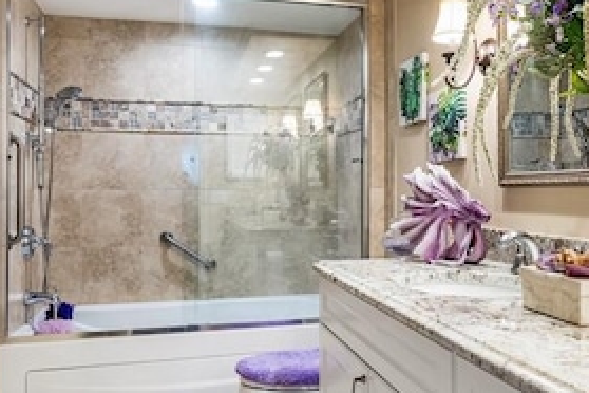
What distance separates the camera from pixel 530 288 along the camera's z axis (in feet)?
3.48

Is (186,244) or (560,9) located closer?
(560,9)

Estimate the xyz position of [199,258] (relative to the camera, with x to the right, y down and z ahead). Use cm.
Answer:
(-55, 37, 352)

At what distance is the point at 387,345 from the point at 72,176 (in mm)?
2839

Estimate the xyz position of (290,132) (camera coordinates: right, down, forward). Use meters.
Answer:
(0.00, -0.40, 3.54)

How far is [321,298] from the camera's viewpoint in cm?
189

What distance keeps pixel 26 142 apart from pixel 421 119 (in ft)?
6.73

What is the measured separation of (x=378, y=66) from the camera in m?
2.93

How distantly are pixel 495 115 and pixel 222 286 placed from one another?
6.77ft

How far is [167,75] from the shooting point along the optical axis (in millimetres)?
3638

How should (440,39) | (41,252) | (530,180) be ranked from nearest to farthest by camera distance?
(530,180)
(440,39)
(41,252)

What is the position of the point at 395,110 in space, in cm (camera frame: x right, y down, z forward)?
(52, -43, 281)

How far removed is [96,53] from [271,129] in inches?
45.1

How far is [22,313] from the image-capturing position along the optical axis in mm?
2913

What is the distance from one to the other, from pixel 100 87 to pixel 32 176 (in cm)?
72

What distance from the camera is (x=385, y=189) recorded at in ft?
9.52

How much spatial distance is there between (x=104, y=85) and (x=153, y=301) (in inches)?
53.3

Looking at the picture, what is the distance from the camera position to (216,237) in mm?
3493

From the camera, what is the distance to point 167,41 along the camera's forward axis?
357cm

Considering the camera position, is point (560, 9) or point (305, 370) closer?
point (560, 9)

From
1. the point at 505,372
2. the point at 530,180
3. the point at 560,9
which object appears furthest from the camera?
the point at 530,180

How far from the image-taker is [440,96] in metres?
2.20

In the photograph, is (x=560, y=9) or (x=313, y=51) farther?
(x=313, y=51)
